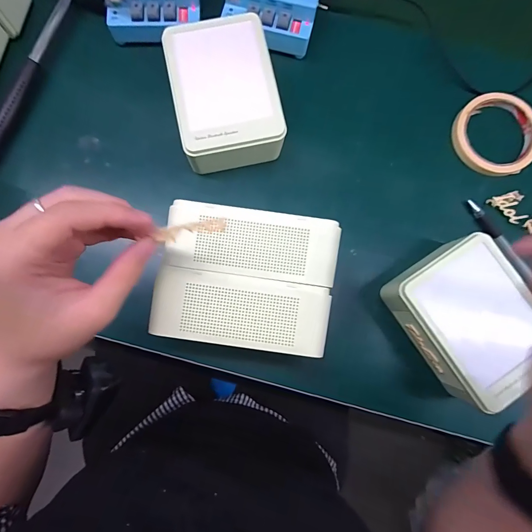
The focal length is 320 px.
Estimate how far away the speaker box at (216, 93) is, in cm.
35.1
